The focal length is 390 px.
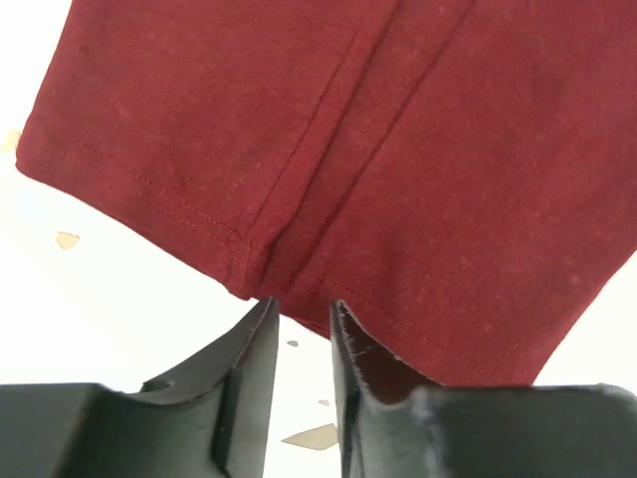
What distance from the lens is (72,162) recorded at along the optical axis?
0.17m

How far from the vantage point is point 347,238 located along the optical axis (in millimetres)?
166

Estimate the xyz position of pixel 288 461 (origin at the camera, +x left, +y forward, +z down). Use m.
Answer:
(0.019, 0.194, 0.111)

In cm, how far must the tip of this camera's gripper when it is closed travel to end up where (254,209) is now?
4.7

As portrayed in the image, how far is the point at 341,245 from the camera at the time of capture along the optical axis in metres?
0.17

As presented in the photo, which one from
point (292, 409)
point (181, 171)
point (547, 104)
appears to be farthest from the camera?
point (292, 409)

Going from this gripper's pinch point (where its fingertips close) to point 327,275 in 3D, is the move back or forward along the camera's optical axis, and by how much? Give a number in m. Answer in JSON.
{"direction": "forward", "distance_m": 0.022}

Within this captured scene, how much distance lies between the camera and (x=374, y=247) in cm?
16.6

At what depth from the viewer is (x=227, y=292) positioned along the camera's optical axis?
18.1 cm

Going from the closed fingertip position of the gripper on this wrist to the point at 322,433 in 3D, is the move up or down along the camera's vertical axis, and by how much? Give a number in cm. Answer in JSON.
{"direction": "down", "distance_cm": 6.9}

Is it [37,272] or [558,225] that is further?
[37,272]

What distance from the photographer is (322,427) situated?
18.8cm

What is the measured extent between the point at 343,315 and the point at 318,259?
0.170 ft

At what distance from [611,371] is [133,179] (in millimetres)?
223

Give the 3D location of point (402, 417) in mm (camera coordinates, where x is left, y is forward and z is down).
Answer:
(-8, 40, 18)

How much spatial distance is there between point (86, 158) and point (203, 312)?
0.281ft

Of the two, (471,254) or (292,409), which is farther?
(292,409)

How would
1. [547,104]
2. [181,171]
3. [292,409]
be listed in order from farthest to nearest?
[292,409]
[181,171]
[547,104]

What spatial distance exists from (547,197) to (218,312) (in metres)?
0.15

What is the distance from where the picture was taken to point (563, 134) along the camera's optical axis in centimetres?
14.7

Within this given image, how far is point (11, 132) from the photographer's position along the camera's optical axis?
0.18 m

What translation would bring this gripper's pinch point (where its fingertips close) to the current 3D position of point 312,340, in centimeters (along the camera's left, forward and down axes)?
(-0.2, 3.1, 2.1)

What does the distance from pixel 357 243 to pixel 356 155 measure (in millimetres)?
37

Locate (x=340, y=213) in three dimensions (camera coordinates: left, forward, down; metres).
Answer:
(-0.007, 0.164, -0.012)

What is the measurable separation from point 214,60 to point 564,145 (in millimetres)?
143

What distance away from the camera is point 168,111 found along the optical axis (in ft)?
0.54

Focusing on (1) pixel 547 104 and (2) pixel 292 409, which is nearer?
(1) pixel 547 104
